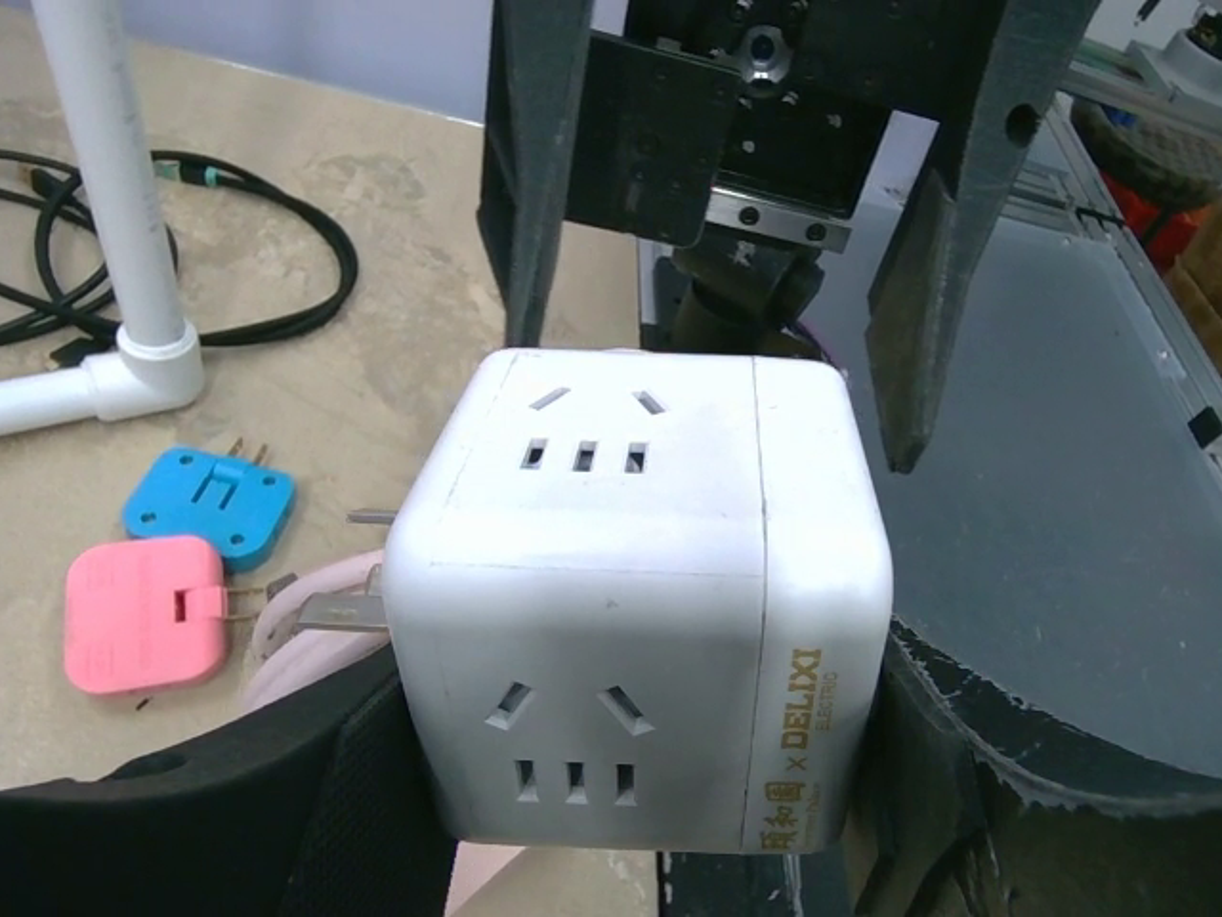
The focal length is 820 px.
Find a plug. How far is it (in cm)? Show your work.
Pixel: (640, 625)
Endpoints: (380, 590), (888, 611)
Span in the image = √((888 - 380)² + (611 - 590)²) = 508 px
Real span ≈ 5.7 cm
Depth = focal length × real span / span in the image = 820 × 5.7 / 508 = 9.2 cm
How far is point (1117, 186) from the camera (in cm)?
154.4
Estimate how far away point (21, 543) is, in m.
0.370
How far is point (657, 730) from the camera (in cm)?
9.9
